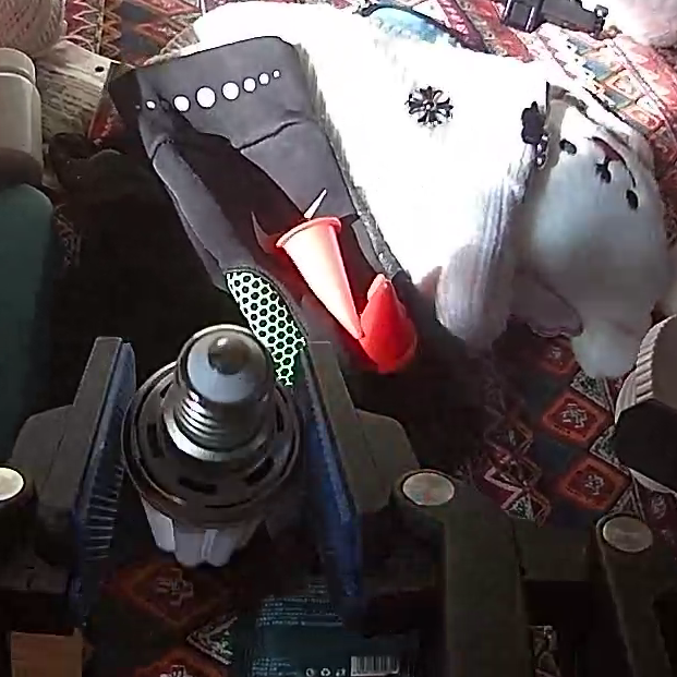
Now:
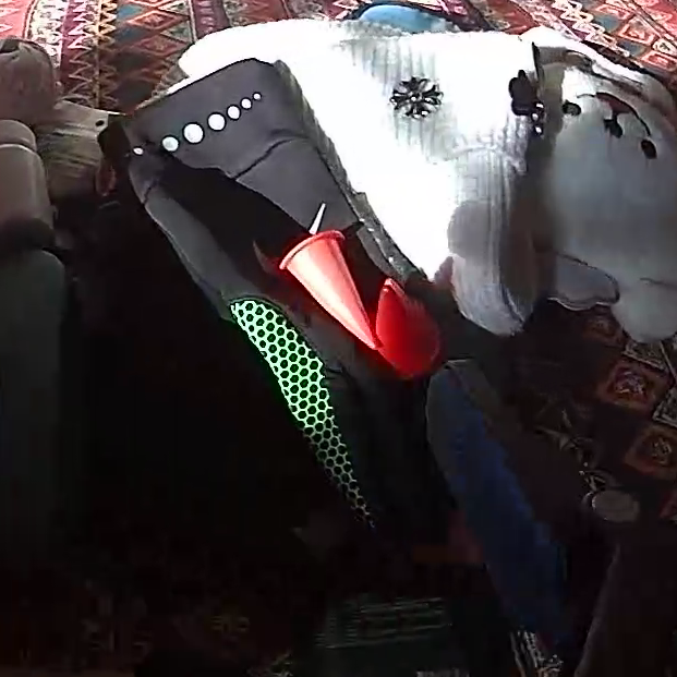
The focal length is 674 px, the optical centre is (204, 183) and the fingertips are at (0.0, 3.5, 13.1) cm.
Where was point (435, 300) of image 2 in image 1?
[416, 303]
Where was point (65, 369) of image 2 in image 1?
[39, 311]
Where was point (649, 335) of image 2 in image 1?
[601, 373]
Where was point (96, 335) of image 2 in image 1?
[66, 280]
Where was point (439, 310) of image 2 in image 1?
[419, 313]
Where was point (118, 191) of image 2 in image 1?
[115, 140]
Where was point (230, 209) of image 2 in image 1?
[233, 179]
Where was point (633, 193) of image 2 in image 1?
[611, 238]
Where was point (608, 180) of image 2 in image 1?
[591, 221]
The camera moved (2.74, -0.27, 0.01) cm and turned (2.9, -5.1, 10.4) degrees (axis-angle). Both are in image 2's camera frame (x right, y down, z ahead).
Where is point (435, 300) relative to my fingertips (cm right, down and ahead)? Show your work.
Same point in image 1: (416, 303)
Lens distortion: small
With the camera's turn undone = (416, 303) rotated by (-2.9, 5.1, -10.4) degrees = (508, 295)
Disparity in x = 508 − 435 = 73 px
Pixels from centre = 508 − 204 = 304 px
Depth = (focal length × move right − pixels from centre × move ahead) / disparity = (674 × 2.74 − 304 × 0.01) / 73 = (1846.76 − 3.04) / 73 = 1843.72 / 73 = 25.3 cm
Right of the camera ≈ 9.1 cm
Down from the camera ≈ 4.6 cm
Offset = (right, down, depth) − fingertips = (9.1, 4.6, 25.3) − (0.0, 3.5, 13.1) = (9.1, 1.1, 12.2) cm
Between the fingers? no
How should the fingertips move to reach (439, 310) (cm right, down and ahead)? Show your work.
Same point in image 1: (419, 313)
Lens distortion: large, but it mostly cancels out here
With the camera's turn undone = (419, 313) rotated by (-2.9, 5.1, -10.4) degrees = (514, 305)
Disparity in x = 514 − 439 = 75 px
Pixels from centre = 514 − 204 = 310 px
Depth = (focal length × move right − pixels from centre × move ahead) / disparity = (674 × 2.74 − 310 × 0.01) / 75 = (1846.76 − 3.1) / 75 = 1843.66 / 75 = 24.6 cm
Right of the camera ≈ 9.1 cm
Down from the camera ≈ 4.9 cm
Offset = (right, down, depth) − fingertips = (9.1, 4.9, 24.6) − (0.0, 3.5, 13.1) = (9.1, 1.4, 11.5) cm
Between the fingers? no
